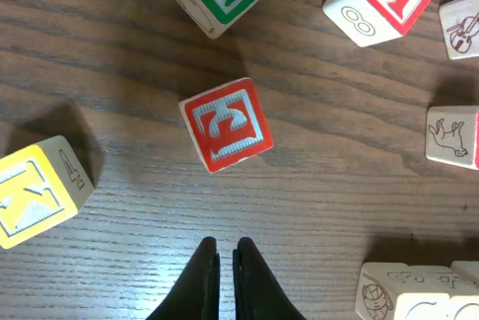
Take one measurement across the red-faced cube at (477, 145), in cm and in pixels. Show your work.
True size ≈ 2.9 cm
Edges: (477, 107), (477, 169)
Apparent size = 169 - 107 = 62 px
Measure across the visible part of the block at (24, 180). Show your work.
True size ≈ 3.0 cm
Edges: (11, 154), (48, 228)
Apparent size = √((48 - 11)² + (228 - 154)²) = 83 px
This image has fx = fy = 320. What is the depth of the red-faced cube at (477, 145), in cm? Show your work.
Distance = focal length · true size / apparent size = 320 · 2.9 / 62 = 15.0 cm
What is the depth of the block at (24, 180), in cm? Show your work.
Distance = focal length · true size / apparent size = 320 · 3.0 / 83 = 11.6 cm
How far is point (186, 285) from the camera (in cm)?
6.5
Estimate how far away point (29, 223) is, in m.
0.12
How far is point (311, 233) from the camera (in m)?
0.17
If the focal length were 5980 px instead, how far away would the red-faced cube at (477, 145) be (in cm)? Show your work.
Distance = focal length · true size / apparent size = 5980 · 2.9 / 62 = 279.7 cm
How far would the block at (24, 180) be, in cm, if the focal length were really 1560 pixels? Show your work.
Distance = focal length · true size / apparent size = 1560 · 3.0 / 83 = 56.4 cm
